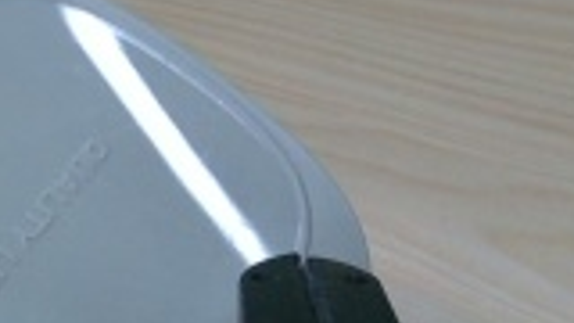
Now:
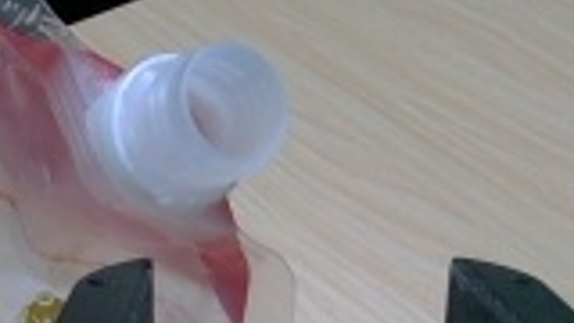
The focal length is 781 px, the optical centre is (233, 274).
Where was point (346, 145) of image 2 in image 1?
out of view
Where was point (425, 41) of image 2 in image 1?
out of view
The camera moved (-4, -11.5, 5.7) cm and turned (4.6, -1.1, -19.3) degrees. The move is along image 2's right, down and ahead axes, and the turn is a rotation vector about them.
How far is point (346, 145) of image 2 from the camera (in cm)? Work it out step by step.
In image 1: out of view, so can't triangulate
Depth: about 39.8 cm
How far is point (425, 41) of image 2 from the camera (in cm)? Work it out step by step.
In image 1: out of view, so can't triangulate
Depth: about 46.1 cm
